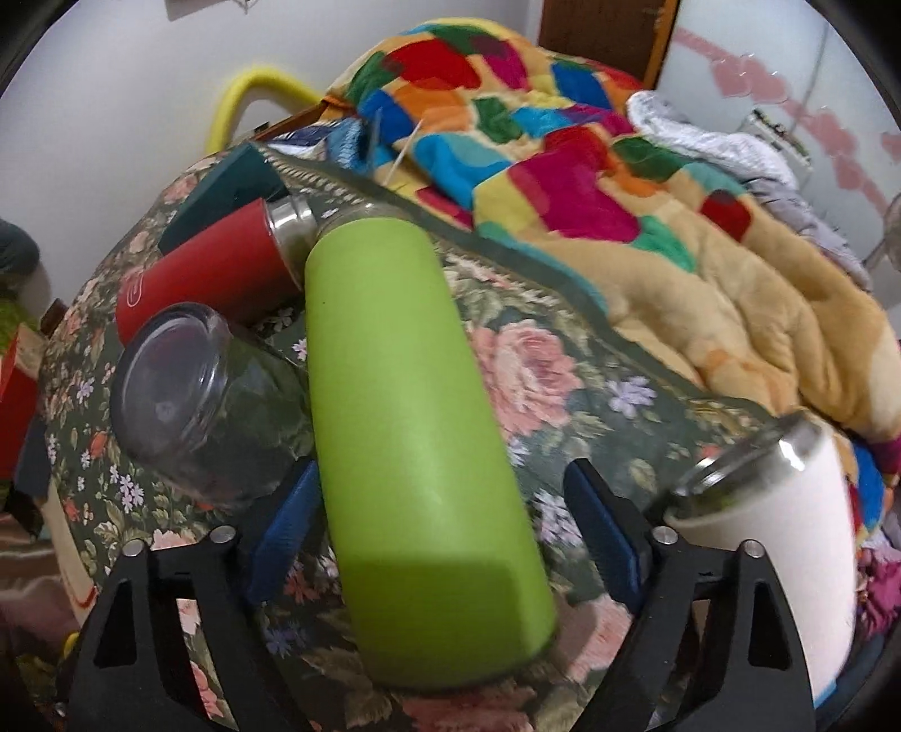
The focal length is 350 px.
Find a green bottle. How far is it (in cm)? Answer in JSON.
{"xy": [449, 601], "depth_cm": 7.0}
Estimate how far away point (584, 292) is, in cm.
28.6
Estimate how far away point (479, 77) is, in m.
0.443
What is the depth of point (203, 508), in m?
0.152
